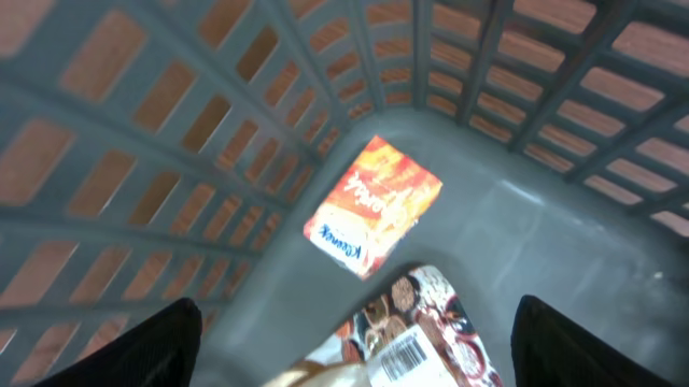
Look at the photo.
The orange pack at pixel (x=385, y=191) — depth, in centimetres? ~20.9 centimetres
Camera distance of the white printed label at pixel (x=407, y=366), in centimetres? ~18.8 centimetres
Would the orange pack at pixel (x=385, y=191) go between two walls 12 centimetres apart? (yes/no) yes
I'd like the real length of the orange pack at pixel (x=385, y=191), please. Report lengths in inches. ~2.9 inches
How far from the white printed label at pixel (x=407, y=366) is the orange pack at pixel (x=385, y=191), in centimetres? ~9.7 centimetres
